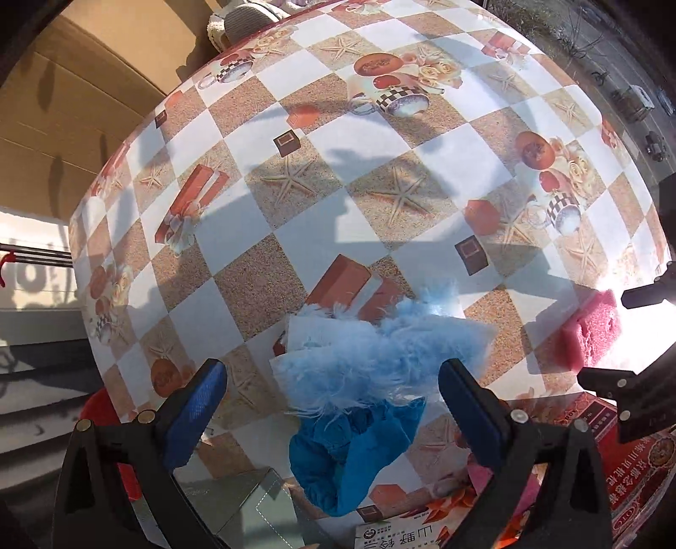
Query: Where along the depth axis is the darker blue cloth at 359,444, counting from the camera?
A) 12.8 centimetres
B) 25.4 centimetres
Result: A
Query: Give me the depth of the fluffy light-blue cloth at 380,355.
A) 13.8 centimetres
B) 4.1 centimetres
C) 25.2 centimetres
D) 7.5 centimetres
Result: A
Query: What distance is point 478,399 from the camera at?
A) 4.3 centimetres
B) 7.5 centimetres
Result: B
